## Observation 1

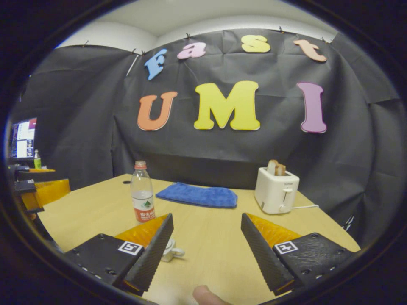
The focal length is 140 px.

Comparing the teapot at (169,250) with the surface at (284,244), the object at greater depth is the teapot at (169,250).
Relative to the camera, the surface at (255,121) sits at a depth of 63 cm.
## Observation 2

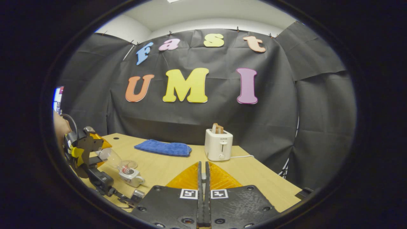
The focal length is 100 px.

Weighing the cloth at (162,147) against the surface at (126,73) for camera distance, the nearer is the cloth at (162,147).
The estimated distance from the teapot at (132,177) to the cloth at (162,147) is 41 cm.
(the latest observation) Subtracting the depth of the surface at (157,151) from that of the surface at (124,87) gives 26 cm.
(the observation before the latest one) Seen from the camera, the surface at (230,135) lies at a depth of 68 cm.
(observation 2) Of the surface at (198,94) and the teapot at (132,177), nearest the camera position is the teapot at (132,177).
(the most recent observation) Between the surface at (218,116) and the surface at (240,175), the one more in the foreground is the surface at (240,175).
